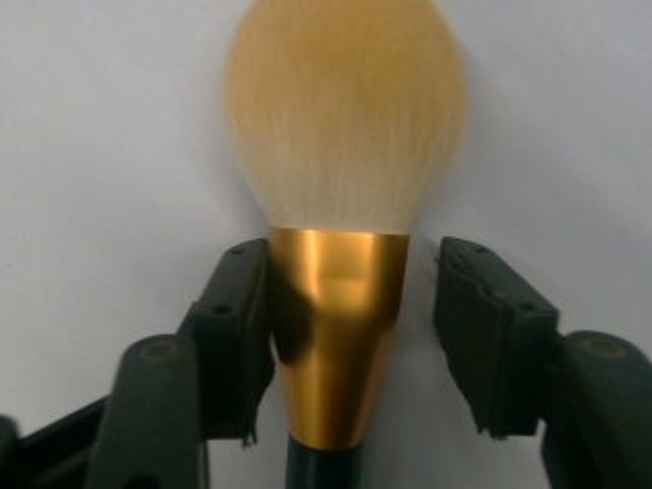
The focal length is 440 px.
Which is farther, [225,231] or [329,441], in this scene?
[225,231]

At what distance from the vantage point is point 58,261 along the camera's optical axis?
0.109 m

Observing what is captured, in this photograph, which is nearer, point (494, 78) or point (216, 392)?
point (216, 392)

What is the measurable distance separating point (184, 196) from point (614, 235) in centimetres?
10.8

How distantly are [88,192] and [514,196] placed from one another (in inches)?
4.16

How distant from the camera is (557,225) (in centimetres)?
11.2

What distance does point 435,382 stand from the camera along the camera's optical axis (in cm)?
11.4

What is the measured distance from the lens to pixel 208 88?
0.107 m

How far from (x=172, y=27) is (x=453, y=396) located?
0.379 ft

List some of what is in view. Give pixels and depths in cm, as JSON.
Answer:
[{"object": "table", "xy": [37, 151], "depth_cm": 10.7}, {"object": "brush", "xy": [343, 202], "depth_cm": 7.8}]

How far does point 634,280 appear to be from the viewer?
4.46 inches

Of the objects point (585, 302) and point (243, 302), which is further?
point (585, 302)

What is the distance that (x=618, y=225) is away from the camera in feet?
0.368

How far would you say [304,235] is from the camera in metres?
0.078

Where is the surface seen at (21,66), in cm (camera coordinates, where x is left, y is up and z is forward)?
(7.4, 4.4, 10.6)

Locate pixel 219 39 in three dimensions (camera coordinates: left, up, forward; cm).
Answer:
(2.6, 5.0, 10.6)

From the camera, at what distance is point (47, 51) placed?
106mm

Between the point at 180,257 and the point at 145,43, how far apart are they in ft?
0.173
